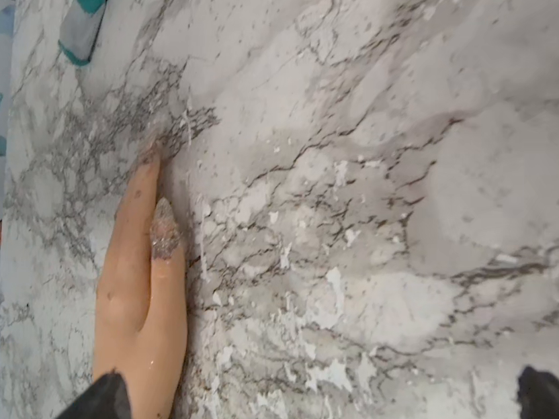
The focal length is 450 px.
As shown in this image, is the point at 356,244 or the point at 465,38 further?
the point at 356,244

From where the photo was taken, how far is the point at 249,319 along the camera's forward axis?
0.797 ft

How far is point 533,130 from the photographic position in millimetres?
133

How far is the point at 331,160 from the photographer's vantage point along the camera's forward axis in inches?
7.76

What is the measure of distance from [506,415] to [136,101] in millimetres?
308

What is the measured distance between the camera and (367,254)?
18.4 cm

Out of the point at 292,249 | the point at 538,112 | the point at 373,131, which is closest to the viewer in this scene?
the point at 538,112

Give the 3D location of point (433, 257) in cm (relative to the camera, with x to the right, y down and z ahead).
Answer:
(5.5, 1.5, 16.1)

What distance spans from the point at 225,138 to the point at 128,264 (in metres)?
0.087

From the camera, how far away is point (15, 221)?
622mm

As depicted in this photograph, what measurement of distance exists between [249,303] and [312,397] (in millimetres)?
55

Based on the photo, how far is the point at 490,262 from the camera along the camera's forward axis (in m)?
0.146

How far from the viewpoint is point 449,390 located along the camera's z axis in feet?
0.521

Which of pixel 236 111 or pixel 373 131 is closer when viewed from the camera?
pixel 373 131

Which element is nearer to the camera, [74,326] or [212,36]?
[212,36]

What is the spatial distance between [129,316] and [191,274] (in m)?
0.040

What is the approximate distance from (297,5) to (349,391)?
164mm

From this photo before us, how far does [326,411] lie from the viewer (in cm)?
20.3

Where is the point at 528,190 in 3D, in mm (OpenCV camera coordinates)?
(77, -6, 135)

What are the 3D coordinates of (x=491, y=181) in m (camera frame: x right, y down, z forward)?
(0.070, -0.009, 0.144)

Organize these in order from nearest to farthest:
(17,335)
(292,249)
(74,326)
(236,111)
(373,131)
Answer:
(373,131), (292,249), (236,111), (74,326), (17,335)

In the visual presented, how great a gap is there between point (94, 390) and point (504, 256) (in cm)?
11.8

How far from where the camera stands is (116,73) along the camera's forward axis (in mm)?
381
